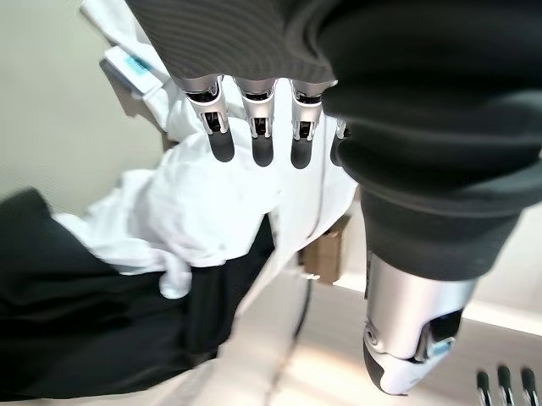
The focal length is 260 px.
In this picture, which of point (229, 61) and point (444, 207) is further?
point (229, 61)

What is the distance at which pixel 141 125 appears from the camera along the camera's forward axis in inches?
11.34

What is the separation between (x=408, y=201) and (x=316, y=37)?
45 millimetres

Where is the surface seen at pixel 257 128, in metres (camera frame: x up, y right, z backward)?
(0.058, -0.013, -0.170)

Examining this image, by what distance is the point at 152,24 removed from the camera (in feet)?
0.252

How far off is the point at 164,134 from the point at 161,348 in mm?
267

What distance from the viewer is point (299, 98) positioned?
0.476ft

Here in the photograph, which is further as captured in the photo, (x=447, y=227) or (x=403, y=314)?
(x=403, y=314)

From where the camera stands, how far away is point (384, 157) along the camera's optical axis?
0.068m

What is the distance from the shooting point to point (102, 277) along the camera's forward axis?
10.72 inches

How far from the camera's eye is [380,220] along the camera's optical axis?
3.19 inches

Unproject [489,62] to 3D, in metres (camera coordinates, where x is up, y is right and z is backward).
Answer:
(0.029, 0.039, -0.048)

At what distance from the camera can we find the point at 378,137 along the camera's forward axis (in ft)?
0.216

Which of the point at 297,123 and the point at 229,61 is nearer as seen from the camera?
the point at 229,61

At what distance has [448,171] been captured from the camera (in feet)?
0.197

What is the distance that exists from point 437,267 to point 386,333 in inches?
1.80

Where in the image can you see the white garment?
(204, 212)

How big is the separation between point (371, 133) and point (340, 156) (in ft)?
0.045
